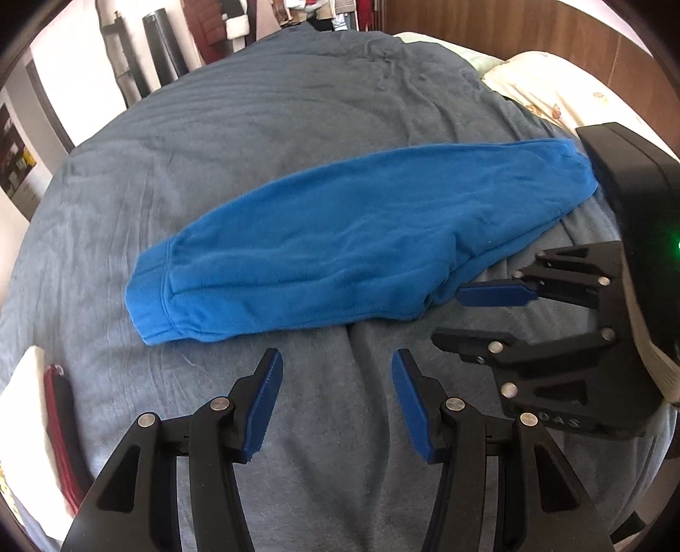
Please tell me the depth of pixel (487, 410) as seen from the camera.
A) 33.6 centimeters
B) 16.3 centimeters
-> B
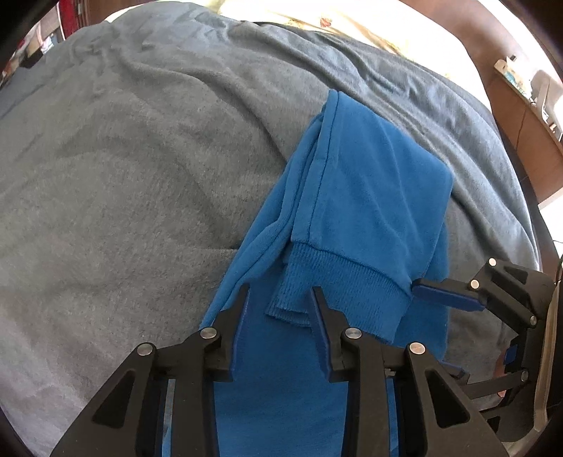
Please tell me the depth of pixel (175, 294) as seen from the camera.
A) 6.0 centimeters
B) 12.4 centimeters
C) 4.2 centimeters
D) 8.6 centimeters
-> B
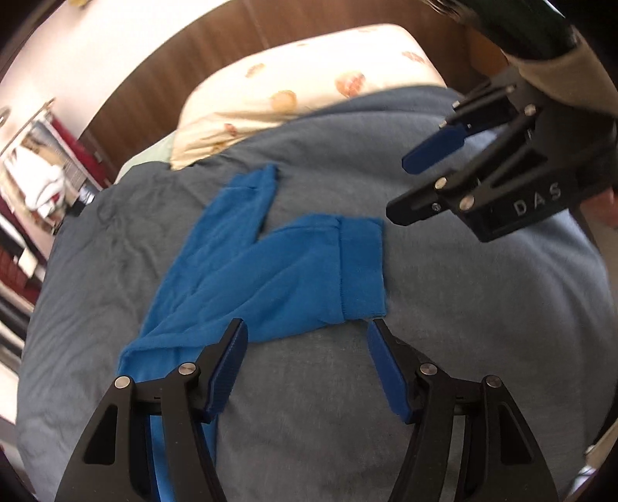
Please tell me the depth of pixel (279, 161) as seen from the camera.
A) 35.7 centimeters
B) 76.1 centimeters
-> A
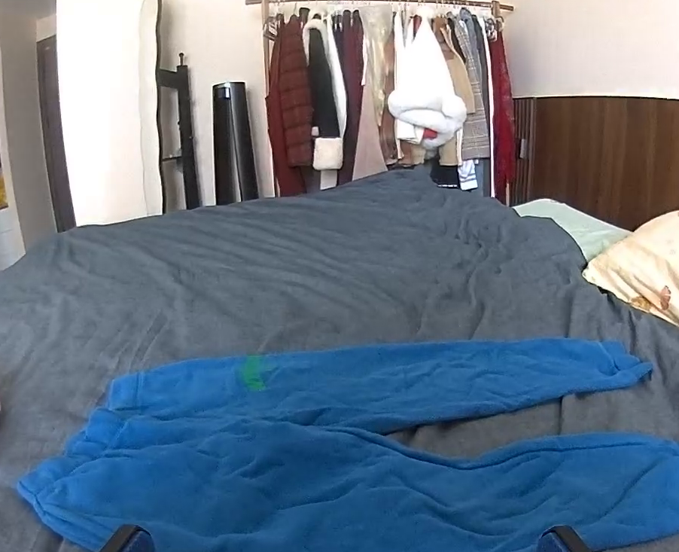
Please tell me the depth of pixel (339, 53) as seen from the camera.
A) 168.7 centimeters
B) 250.5 centimeters
C) 113.6 centimeters
D) 76.5 centimeters
-> A
